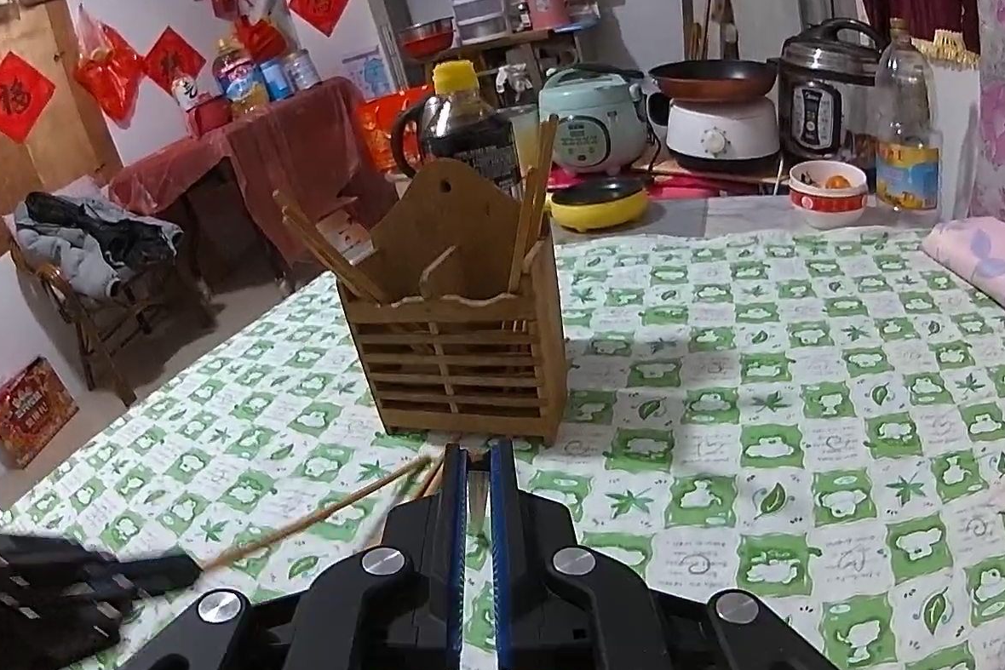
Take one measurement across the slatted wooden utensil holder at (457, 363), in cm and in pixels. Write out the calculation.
Real span ≈ 20.1 cm
Edges: (435, 161), (463, 432)
Apparent span = √((463 - 435)² + (432 - 161)²) = 272 px
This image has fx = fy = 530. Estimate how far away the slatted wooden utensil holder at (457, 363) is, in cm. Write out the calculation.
Distance from the camera = focal length · real span / apparent span = 530 · 20.1 / 272 = 39.2 cm
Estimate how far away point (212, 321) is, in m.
2.100
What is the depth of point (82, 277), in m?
1.461
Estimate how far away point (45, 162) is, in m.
1.675
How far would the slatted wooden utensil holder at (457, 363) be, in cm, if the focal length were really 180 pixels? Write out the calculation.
Distance from the camera = focal length · real span / apparent span = 180 · 20.1 / 272 = 13.3 cm
